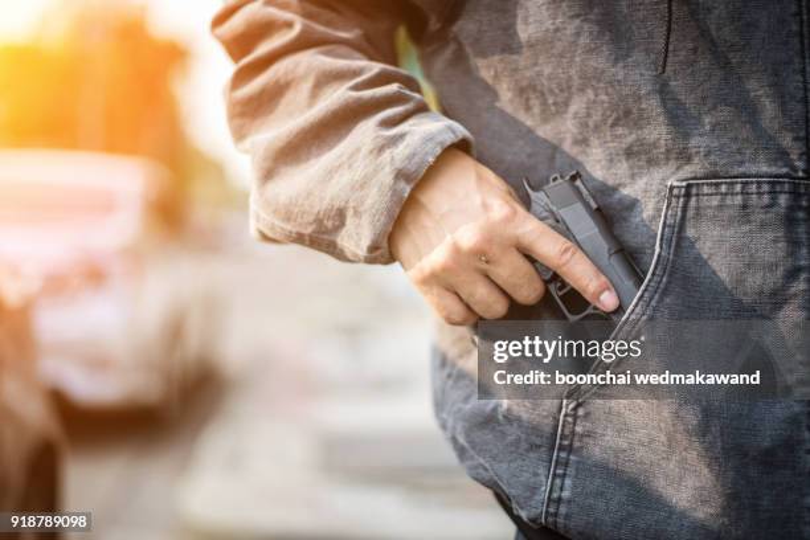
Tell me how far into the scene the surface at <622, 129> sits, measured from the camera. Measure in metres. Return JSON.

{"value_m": 1.201}

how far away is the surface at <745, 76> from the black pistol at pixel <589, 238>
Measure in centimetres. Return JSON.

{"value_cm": 17.3}

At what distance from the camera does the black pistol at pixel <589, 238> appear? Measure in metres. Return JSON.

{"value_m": 1.212}

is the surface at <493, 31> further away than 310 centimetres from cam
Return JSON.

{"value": false}

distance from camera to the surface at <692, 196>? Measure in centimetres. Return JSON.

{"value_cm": 116.5}

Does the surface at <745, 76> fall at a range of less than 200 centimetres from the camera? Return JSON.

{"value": true}

